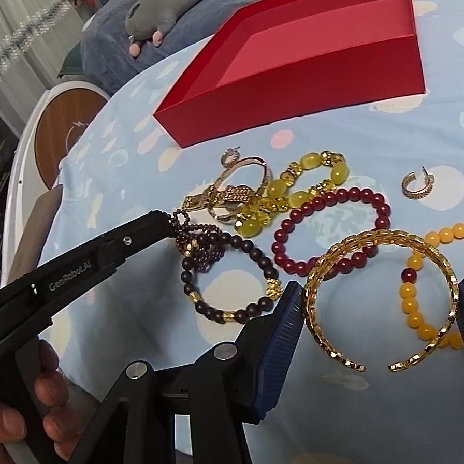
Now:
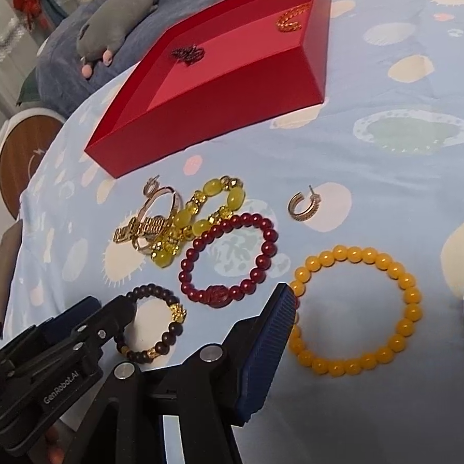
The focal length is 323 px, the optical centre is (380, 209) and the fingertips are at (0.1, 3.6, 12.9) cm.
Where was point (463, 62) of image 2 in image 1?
out of view
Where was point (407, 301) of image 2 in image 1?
out of view
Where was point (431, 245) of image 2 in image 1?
out of view
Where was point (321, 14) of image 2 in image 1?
[413, 10]
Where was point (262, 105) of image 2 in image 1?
[358, 89]
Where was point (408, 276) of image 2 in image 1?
out of view
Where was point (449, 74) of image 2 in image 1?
out of view
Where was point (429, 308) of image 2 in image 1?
out of view
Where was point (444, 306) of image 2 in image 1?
out of view
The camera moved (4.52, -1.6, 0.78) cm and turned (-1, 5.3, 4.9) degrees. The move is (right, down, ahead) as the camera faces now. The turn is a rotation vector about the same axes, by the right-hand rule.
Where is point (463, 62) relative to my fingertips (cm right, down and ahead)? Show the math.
Match in image 1: out of view, so can't triangulate
Estimated depth ≈ 21.8 cm
Right of the camera ≈ 6.2 cm
Down from the camera ≈ -11.0 cm
From the fingertips = (right, down, depth) - fingertips = (6.2, -11.0, 21.8) - (0.1, 3.6, 12.9) = (6.1, -14.6, 8.9) cm
Between the fingers? no
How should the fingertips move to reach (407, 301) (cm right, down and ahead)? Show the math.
Match in image 1: out of view, so can't triangulate
Estimated depth ≈ 13.6 cm
Right of the camera = (x - centre x) · depth / focal length = (407 - 380) · 13.6 / 323 = 1.1 cm
Down from the camera = (y - centre y) · depth / focal length = (301 - 209) · 13.6 / 323 = 3.9 cm
From the fingertips = (right, down, depth) - fingertips = (1.1, 3.9, 13.6) - (0.1, 3.6, 12.9) = (1.0, 0.3, 0.7) cm
Between the fingers? maybe
